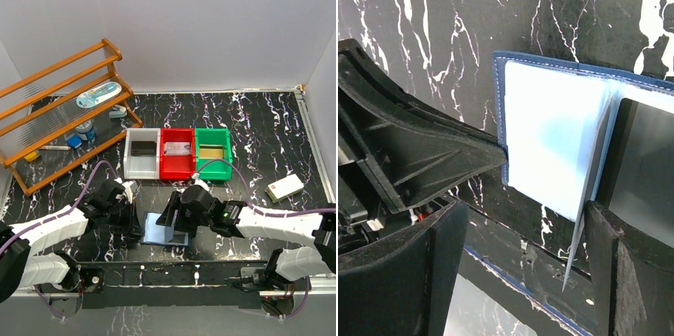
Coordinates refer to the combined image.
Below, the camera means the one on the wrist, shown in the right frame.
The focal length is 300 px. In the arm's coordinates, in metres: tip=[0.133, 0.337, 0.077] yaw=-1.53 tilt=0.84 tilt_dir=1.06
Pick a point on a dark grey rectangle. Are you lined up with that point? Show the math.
Dark grey rectangle: pixel (669, 168)
Where the gripper would land if lowered vertically: (581, 173)
Gap right in the picture ~ 0.048 m
Gap up in the picture ~ 0.018 m
Picture right, in the arm's axes = (cos(yaw), sin(yaw)) = (cos(-1.53), sin(-1.53)) = (0.041, -0.999)
Picture up, in the arm's axes = (-sin(yaw), cos(yaw)) = (0.999, 0.041)
Move = gap right * picture right + gap up * picture up = 0.048 * (0.041, -0.999) + 0.018 * (0.999, 0.041) = (0.020, -0.047) m
New position = tip + move = (0.133, 0.337) + (0.020, -0.047) = (0.153, 0.290) m
Distance to move = sqrt(0.020**2 + (-0.047)**2) = 0.051 m
Lined up (within 0.02 m)? 0.051 >= 0.02, so no
